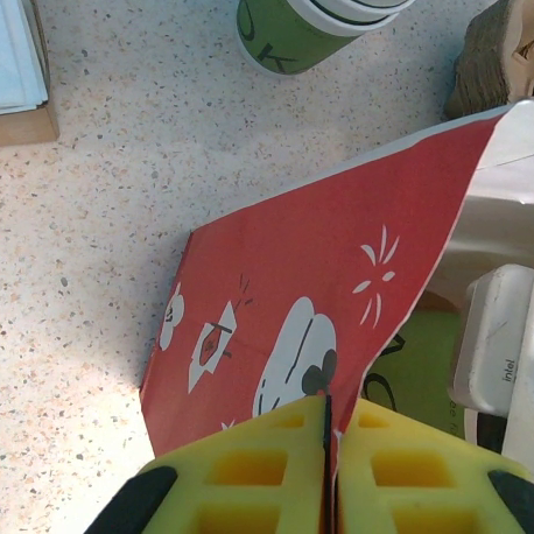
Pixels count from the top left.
The lateral and vertical move bringing the gripper in line with the bag at x=302, y=289 is 0.3 inches left and 0.5 inches up.
The forward distance from the fingertips along the tool axis to the bag at x=302, y=289 is 1.2 inches.
